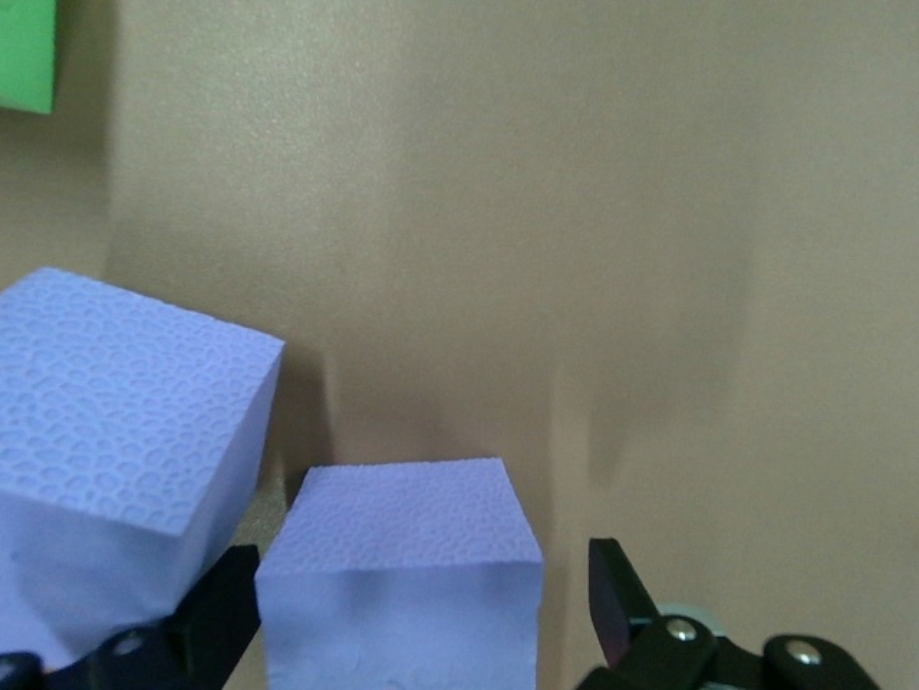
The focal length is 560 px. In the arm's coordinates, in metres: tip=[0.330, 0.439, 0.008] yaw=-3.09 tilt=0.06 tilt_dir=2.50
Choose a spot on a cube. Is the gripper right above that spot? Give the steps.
Cube: pixel (399, 575)
Where the gripper would land: (426, 549)
Offset right in the image ≈ -0.005 m
Offset up in the image ≈ 0.021 m (measured parallel to the ground, though from here the point appears below the landing spot)
Image right, in the arm's axes = (cos(yaw), sin(yaw)) = (cos(-3.09), sin(-3.09)) = (-0.999, -0.052)
Image up, in the arm's axes = (-sin(yaw), cos(yaw)) = (0.052, -0.999)
Move = offset right × image right + offset up × image up = -0.005 × (-0.999, -0.052) + 0.021 × (0.052, -0.999) = (0.006, -0.021) m
Target = tip + move = (0.330, 0.439) + (0.006, -0.021) = (0.336, 0.418) m
Length of the move = √(0.006² + (-0.021)²) = 0.022 m
Lined up (within 0.02 m)? 0.022 ≥ 0.02, so no
